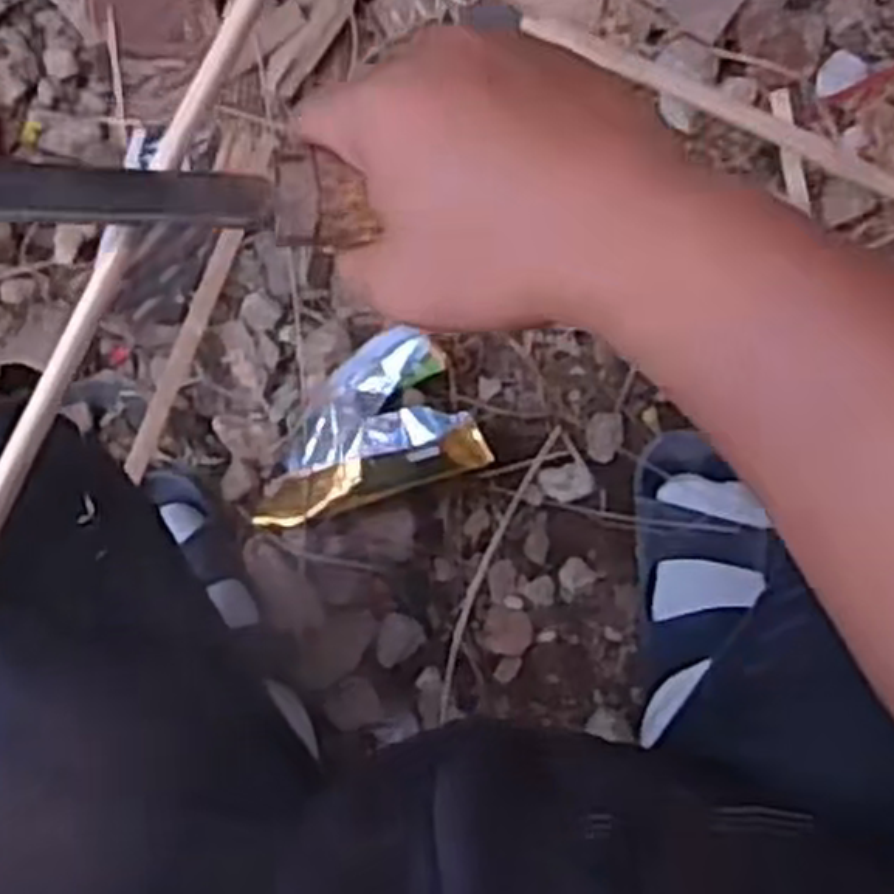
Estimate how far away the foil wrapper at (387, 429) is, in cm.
73.4
